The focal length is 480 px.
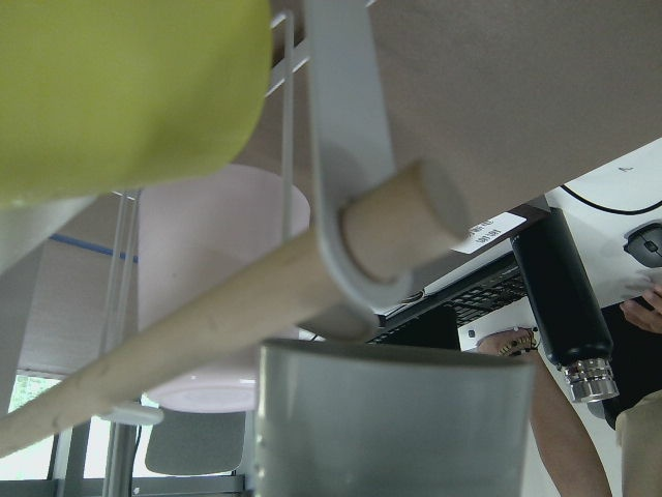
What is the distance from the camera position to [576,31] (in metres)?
0.246

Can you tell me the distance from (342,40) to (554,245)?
544 millimetres

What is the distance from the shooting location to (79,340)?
55.8cm

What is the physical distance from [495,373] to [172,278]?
0.113m

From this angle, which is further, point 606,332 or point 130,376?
point 606,332

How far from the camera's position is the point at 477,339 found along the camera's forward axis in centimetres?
106.1

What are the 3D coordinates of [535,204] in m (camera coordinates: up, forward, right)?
(0.041, 0.466, 0.198)

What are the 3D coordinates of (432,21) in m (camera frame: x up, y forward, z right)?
(0.110, 0.233, 0.049)

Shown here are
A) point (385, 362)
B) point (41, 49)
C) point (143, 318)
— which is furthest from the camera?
point (143, 318)

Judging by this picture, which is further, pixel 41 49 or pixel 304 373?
pixel 304 373

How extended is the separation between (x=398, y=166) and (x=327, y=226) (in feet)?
0.889

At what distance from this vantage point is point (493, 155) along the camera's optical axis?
1.080 feet

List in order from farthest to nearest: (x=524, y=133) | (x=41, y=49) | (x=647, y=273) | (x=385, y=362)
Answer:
(x=647, y=273)
(x=524, y=133)
(x=385, y=362)
(x=41, y=49)

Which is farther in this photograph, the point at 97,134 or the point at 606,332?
the point at 606,332

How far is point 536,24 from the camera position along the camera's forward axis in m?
0.240

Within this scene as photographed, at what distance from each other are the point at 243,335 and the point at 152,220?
11.6 cm

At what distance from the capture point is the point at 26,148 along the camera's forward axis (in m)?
0.080

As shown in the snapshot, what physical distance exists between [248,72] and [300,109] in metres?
0.180

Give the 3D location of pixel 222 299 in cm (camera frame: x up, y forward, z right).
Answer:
(-0.9, 8.5, -1.9)

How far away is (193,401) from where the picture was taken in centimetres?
17.7

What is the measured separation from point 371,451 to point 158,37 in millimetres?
88

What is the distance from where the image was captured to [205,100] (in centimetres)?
9.6

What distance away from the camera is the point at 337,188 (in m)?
0.072
